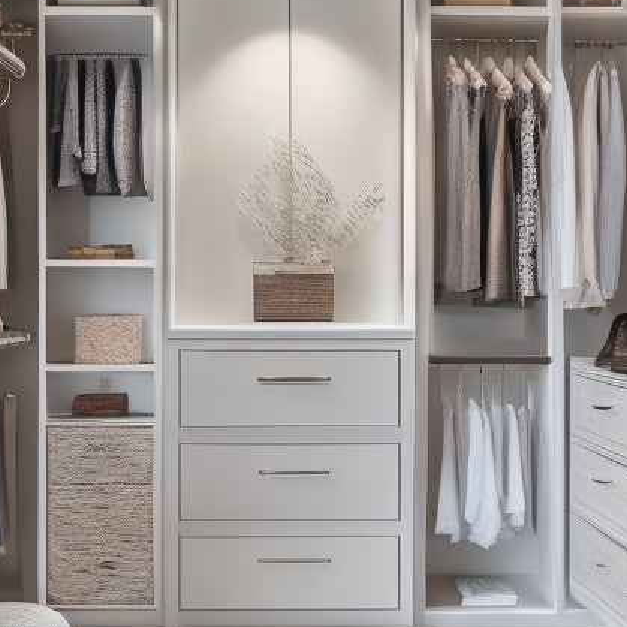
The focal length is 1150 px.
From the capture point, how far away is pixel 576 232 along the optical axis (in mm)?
3999

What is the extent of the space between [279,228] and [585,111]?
1.15 metres

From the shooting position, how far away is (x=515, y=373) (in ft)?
14.0

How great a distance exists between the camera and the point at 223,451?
3.88 meters

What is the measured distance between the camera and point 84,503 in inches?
152

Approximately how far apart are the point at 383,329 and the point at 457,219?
1.60 feet

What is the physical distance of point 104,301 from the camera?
169 inches

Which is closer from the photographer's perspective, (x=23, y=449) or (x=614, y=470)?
(x=614, y=470)

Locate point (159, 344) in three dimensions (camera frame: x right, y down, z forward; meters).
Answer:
(-0.52, 0.11, 3.88)

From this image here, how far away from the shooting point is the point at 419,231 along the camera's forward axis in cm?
395

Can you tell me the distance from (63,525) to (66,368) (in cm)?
53

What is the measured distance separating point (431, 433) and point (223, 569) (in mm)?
985

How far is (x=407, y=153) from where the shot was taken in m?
3.99

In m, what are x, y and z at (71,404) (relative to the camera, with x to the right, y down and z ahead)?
(-0.89, 0.34, 4.23)

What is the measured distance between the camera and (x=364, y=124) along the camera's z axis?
4066 millimetres

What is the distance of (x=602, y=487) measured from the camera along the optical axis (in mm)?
3594

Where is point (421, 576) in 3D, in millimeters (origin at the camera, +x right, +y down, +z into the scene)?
(363, 890, 3911)

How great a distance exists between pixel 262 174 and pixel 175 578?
1.42 meters

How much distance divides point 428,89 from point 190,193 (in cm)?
90
